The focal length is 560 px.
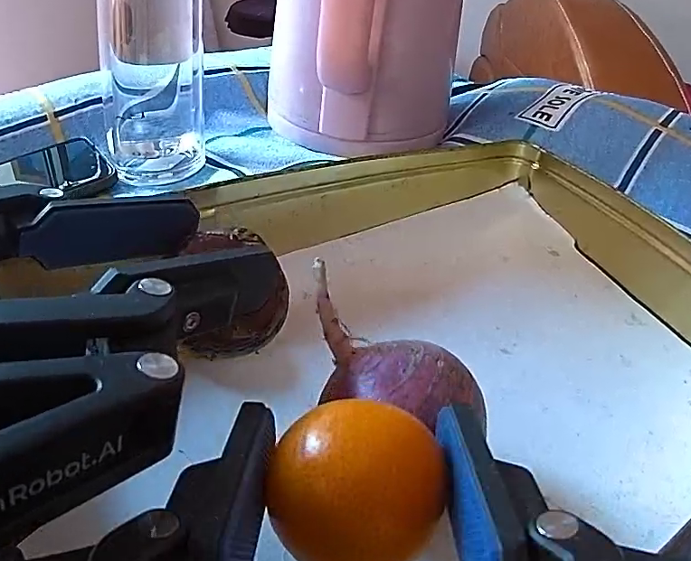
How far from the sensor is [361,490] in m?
0.090

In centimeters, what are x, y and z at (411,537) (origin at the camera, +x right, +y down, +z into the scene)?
(1.2, 4.6, 9.1)

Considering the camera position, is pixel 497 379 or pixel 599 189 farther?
pixel 599 189

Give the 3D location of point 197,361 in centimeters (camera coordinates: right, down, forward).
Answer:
(-5.4, 3.0, 19.9)

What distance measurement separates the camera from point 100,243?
0.143 m

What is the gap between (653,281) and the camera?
0.241 metres

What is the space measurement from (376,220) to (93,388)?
206 millimetres

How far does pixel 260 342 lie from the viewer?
0.539ft

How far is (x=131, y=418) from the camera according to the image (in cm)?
8.0

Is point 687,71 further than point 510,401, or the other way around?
point 687,71

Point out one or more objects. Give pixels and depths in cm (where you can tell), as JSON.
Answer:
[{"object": "brown taro", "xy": [274, 301], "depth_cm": 15.8}, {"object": "black phone", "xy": [56, 169], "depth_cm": 31.1}, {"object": "gold-rimmed tray", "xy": [662, 277], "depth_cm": 23.6}, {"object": "clear glass bottle", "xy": [153, 6]}, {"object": "purple radish", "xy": [409, 372], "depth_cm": 14.0}]

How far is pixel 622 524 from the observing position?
153mm

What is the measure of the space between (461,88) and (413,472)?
0.441 meters

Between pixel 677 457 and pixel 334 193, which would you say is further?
pixel 334 193

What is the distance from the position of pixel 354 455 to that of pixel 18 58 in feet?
5.151

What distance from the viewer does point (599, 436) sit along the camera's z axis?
0.606ft

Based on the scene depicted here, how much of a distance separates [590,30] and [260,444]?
4.289 ft

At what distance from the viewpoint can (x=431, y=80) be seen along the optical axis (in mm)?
360
